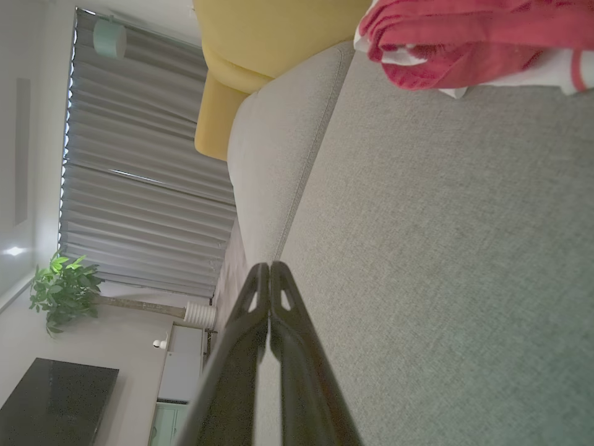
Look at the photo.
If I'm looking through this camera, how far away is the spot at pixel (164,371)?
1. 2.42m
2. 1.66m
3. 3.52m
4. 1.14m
1
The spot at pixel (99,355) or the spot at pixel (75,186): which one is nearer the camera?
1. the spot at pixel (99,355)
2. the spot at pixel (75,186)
1
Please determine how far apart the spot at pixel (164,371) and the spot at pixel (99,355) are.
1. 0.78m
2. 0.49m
1
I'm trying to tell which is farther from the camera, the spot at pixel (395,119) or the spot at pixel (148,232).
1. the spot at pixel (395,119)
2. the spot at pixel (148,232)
2
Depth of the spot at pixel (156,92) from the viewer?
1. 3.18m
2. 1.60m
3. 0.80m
1
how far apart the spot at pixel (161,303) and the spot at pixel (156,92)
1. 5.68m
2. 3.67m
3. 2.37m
3
